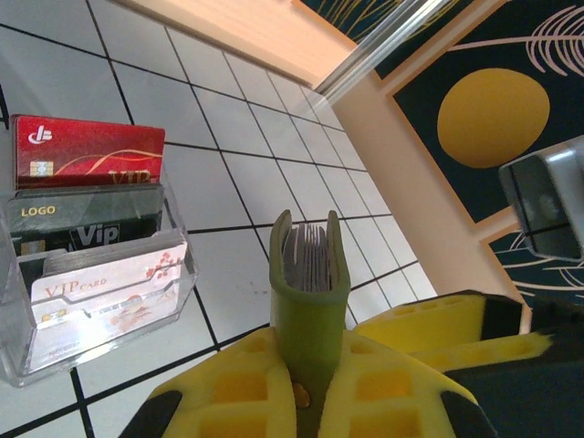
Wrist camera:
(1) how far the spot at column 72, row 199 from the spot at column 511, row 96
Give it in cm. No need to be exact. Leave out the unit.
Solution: 70
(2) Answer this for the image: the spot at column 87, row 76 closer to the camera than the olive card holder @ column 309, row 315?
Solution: No.
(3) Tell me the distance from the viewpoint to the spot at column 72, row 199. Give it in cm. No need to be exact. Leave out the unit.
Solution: 19
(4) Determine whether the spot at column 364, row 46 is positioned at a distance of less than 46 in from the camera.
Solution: Yes.
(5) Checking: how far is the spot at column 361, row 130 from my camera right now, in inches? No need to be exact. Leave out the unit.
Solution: 31
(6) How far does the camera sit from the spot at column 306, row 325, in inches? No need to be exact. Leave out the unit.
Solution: 3
